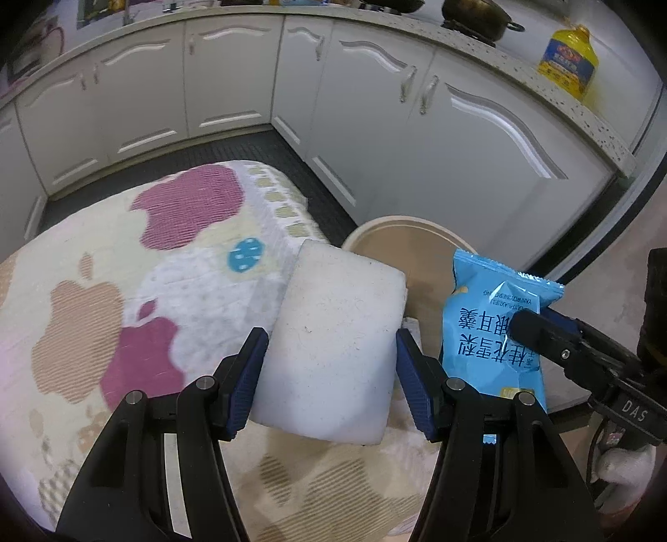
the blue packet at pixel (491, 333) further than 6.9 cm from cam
Yes
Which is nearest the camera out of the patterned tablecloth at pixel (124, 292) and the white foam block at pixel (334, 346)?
white foam block
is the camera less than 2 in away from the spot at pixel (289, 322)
No
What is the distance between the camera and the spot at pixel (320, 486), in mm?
121
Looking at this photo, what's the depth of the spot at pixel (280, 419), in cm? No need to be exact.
9
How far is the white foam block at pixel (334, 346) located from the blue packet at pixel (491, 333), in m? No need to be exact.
0.10
